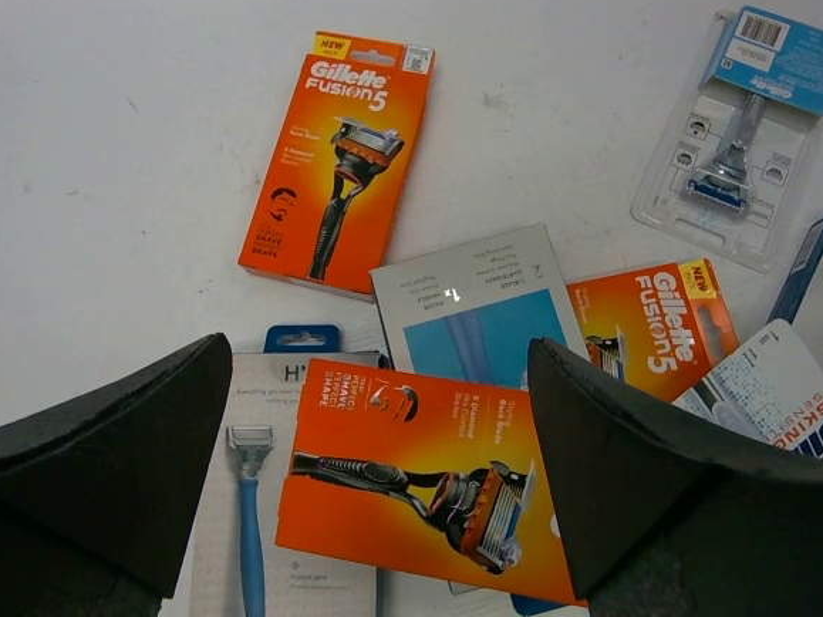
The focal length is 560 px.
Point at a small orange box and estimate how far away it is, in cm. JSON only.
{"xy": [324, 215], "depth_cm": 39.5}
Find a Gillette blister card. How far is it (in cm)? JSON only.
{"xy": [417, 474], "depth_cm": 28.8}
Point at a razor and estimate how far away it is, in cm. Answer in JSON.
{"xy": [366, 151], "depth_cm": 40.6}
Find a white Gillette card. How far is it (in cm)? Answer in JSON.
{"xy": [769, 393], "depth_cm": 32.0}
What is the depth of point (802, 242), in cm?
38.6
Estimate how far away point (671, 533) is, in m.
0.072
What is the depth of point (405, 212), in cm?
41.6
